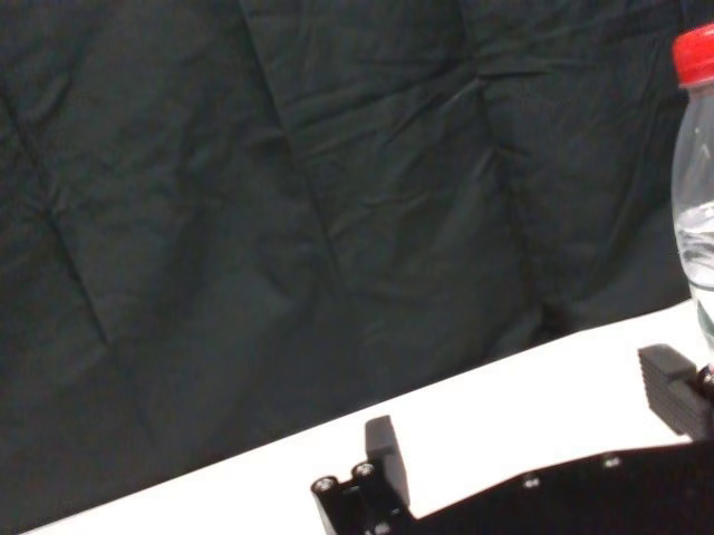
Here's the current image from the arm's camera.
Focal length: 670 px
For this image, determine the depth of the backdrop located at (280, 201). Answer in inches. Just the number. 22.2
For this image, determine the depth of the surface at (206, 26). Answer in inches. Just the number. 20.4
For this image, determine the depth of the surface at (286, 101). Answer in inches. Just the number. 21.3
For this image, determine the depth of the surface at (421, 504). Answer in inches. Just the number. 17.4
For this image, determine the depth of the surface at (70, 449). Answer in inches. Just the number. 23.0
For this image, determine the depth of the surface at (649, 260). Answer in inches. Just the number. 24.2
